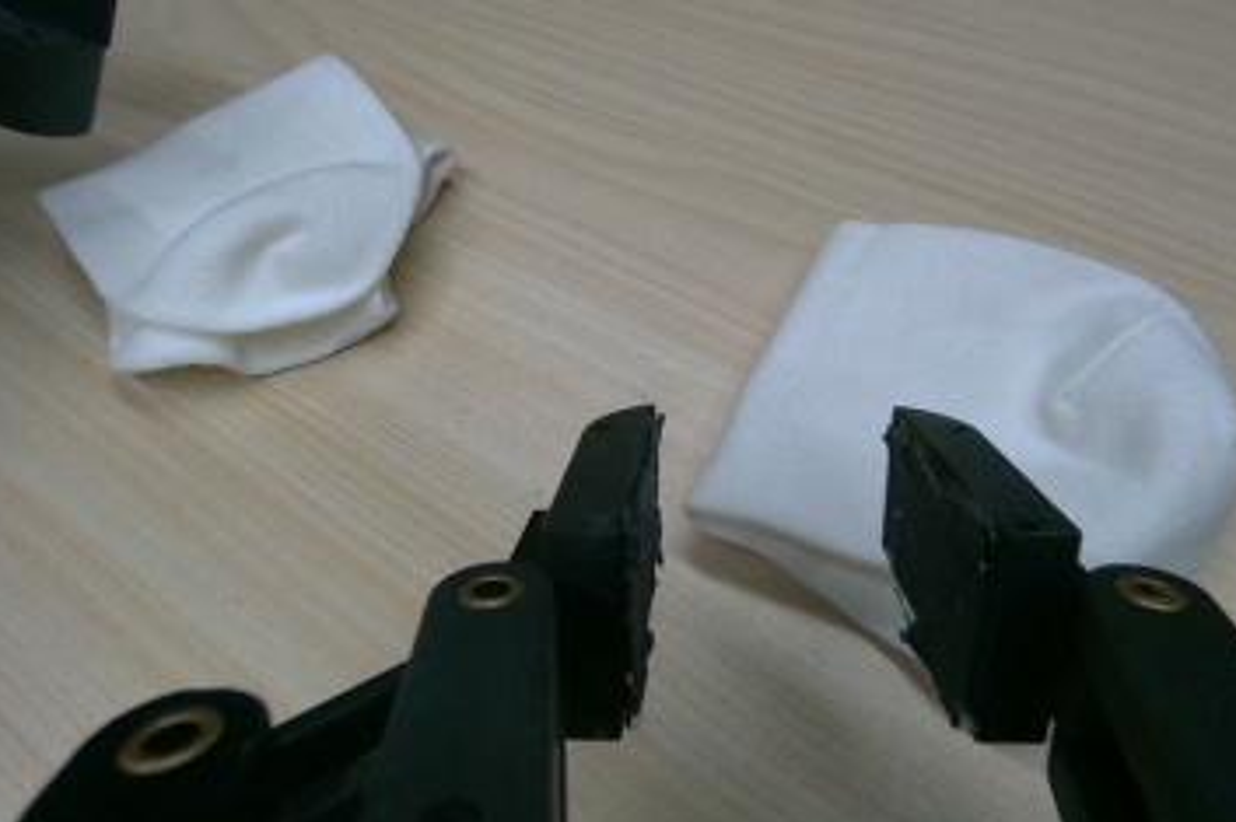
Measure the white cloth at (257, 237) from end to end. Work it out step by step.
True span ≈ 8.6 cm
Edge pixels: (108, 311), (441, 147)
Span in the image = sqrt((441 - 108)^2 + (311 - 147)^2) = 371 px
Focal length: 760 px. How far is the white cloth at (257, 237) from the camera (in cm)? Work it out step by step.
Depth = focal length * true span / span in the image = 760 * 8.6 / 371 = 17.6 cm
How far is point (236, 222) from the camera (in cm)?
16.6
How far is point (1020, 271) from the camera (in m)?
0.157
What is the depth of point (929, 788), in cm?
12.3
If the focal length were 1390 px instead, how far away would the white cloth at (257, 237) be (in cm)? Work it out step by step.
Depth = focal length * true span / span in the image = 1390 * 8.6 / 371 = 32.2 cm
